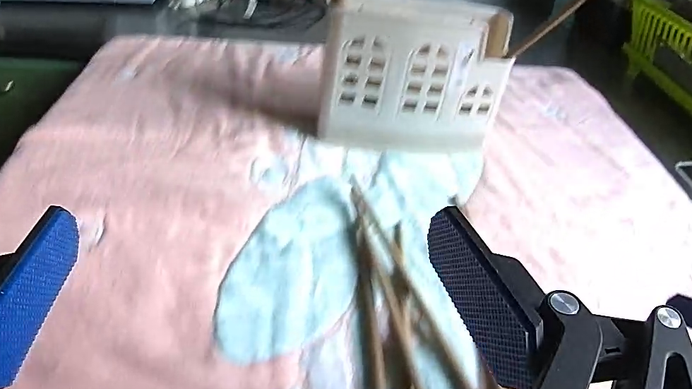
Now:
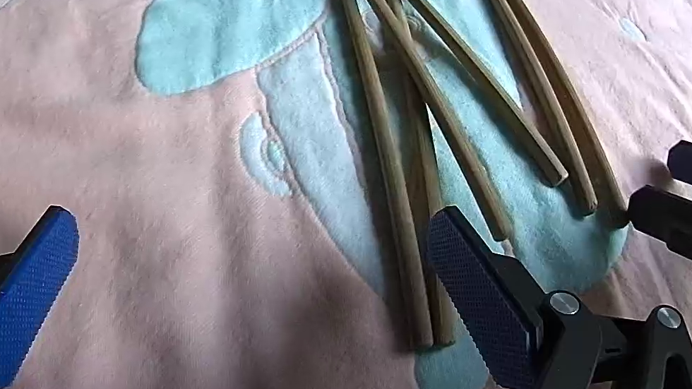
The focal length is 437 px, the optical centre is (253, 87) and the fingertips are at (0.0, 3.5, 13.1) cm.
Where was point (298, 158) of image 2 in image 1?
out of view
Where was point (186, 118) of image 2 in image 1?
[252, 382]
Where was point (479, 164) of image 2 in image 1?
out of view
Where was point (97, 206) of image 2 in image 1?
out of view
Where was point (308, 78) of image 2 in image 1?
[335, 361]
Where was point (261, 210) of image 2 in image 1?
out of view
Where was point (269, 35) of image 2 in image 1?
[310, 323]
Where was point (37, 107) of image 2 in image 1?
[141, 356]
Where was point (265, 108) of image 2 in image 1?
[304, 380]
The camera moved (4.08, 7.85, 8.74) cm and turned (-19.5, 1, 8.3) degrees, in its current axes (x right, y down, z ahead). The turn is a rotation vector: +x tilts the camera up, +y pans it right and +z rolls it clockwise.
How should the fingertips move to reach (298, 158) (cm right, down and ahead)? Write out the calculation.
In image 1: out of view, so can't triangulate
Depth by eye ≈ 15.7 cm
Right of the camera = (x − centre x) × depth ÷ focal length = (298 − 253) × 15.7 ÷ 437 = 1.6 cm
Down from the camera = (y − centre y) × depth ÷ focal length = (158 − 87) × 15.7 ÷ 437 = 2.6 cm
Offset = (right, down, depth) − fingertips = (1.6, 2.6, 15.7) − (0.0, 3.5, 13.1) = (1.6, -0.9, 2.6) cm
Would closing now pinch that exact spot? no
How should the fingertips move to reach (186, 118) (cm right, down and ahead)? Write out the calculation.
In image 1: (252, 382)
Lens distortion: too large to triangulate
Depth by eye ≈ 17.1 cm
Right of the camera = (x − centre x) × depth ÷ focal length = (186 − 253) × 17.1 ÷ 437 = -2.6 cm
Down from the camera = (y − centre y) × depth ÷ focal length = (118 − 87) × 17.1 ÷ 437 = 1.2 cm
Offset = (right, down, depth) − fingertips = (-2.6, 1.2, 17.1) − (0.0, 3.5, 13.1) = (-2.6, -2.3, 4.0) cm
Would closing now pinch that exact spot? no
